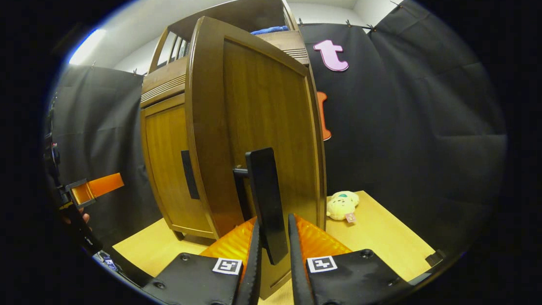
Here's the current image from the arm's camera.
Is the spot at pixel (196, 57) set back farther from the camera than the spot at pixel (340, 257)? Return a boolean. True
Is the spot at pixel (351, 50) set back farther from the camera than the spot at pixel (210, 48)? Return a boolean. True
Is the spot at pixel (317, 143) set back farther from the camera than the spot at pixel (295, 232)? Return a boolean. True
